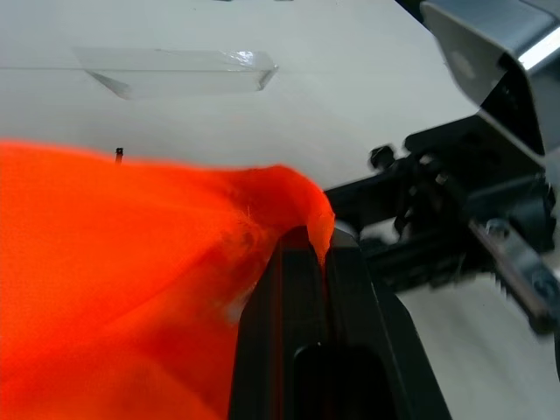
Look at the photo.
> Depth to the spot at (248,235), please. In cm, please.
10.4
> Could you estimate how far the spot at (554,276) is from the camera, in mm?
101
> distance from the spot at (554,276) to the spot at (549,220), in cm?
2.9
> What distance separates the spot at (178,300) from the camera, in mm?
96
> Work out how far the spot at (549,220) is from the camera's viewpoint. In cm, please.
12.1
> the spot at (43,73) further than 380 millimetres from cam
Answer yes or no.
no
